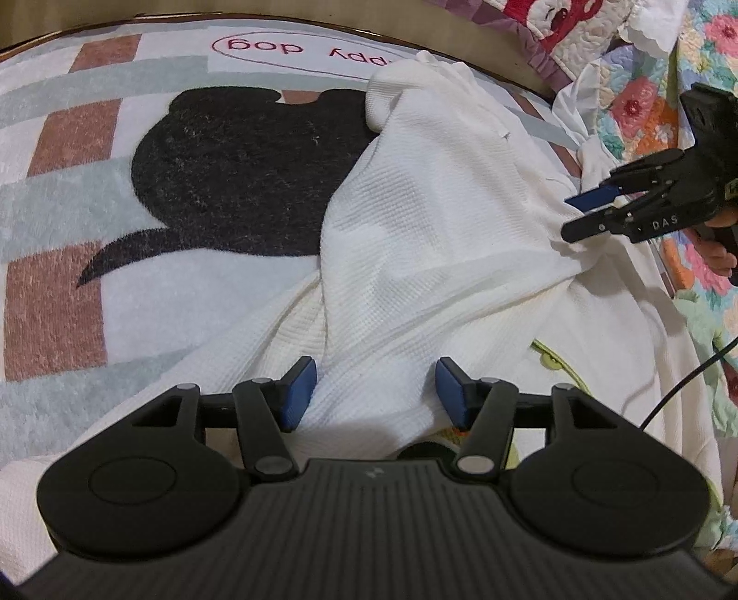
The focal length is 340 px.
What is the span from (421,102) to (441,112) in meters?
0.017

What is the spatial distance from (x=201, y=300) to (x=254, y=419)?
0.103 m

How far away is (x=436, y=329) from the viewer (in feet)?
0.603

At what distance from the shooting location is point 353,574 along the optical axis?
0.037 meters

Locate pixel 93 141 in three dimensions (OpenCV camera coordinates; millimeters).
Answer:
(-195, -102, 164)

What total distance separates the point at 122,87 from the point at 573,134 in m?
0.727

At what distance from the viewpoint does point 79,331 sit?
0.405 feet

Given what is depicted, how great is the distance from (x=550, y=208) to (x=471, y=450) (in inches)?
10.45

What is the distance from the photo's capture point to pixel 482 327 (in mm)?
202

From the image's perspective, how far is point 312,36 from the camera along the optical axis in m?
0.330

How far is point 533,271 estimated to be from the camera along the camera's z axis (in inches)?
9.23

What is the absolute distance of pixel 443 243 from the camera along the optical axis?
211 mm

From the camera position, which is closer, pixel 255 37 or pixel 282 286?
pixel 282 286

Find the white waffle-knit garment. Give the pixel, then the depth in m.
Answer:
(429, 240), 0.208 m

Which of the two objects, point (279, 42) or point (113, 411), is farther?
point (279, 42)

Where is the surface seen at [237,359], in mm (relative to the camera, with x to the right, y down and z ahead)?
(-58, 31, 138)

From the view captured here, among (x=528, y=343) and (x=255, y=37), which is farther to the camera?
(x=255, y=37)

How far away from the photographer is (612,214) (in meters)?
0.209

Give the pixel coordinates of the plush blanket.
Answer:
(65, 259)
